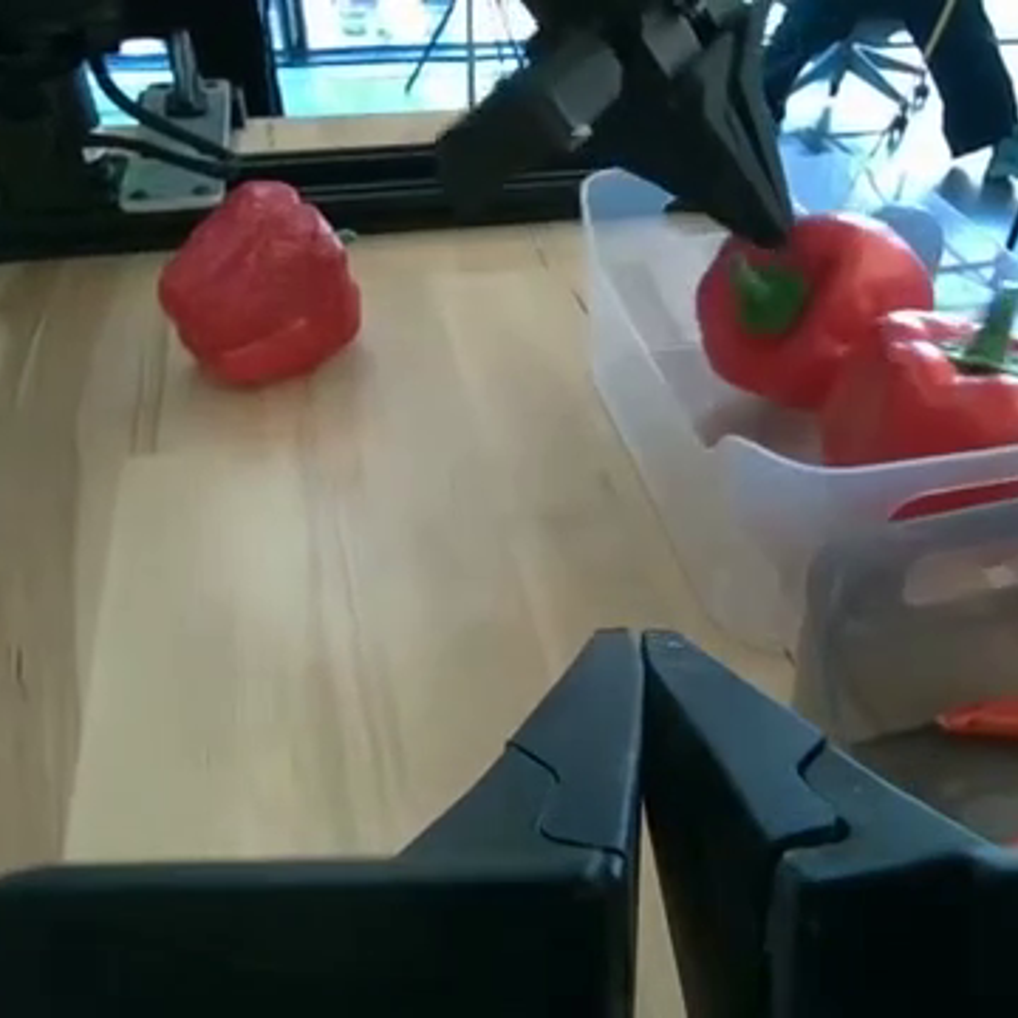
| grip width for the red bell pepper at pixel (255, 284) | 7 cm. |
